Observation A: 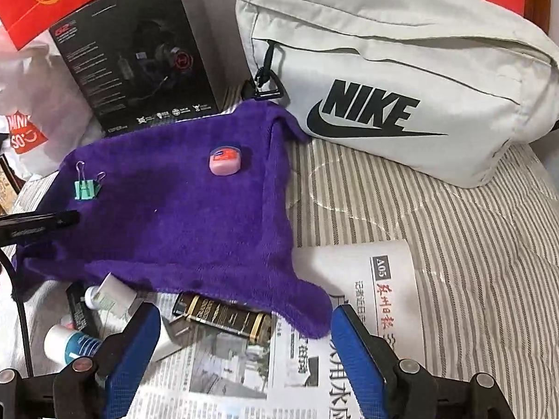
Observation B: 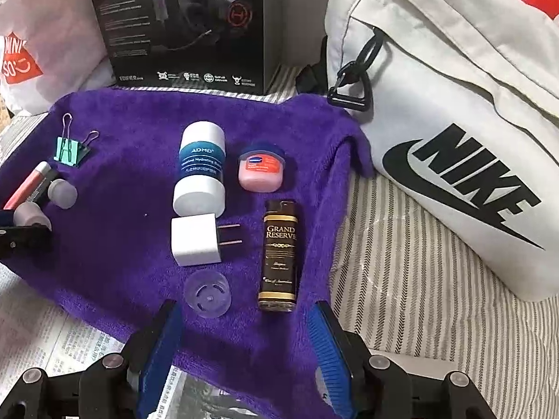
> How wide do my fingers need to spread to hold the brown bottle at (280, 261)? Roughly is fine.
Around 2 centimetres, I'd say.
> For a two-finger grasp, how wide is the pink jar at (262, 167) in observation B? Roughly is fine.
Best guess: 3 centimetres.
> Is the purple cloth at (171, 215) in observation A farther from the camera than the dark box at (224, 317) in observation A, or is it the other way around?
My answer is the purple cloth.
